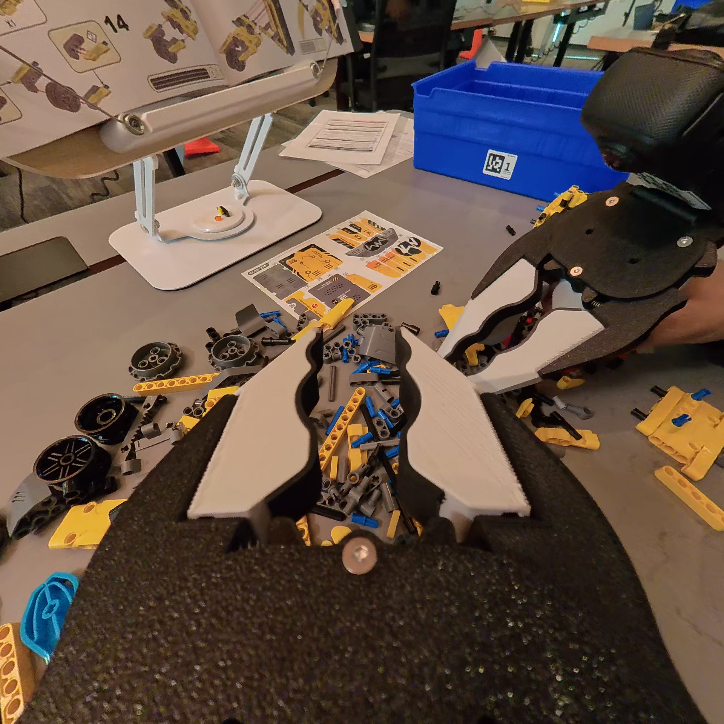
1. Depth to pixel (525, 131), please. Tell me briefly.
From the viewpoint of this photo, pixel (525, 131) is 38 cm away.
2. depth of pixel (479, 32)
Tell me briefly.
From the lens, pixel (479, 32) is about 273 cm away.
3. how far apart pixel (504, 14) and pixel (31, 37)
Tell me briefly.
Pixel (504, 14) and pixel (31, 37) are 352 cm apart.
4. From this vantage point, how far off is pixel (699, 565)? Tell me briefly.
From the viewpoint of this photo, pixel (699, 565) is 17 cm away.
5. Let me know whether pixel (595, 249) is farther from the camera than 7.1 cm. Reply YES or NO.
YES
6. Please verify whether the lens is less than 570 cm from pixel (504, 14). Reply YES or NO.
YES
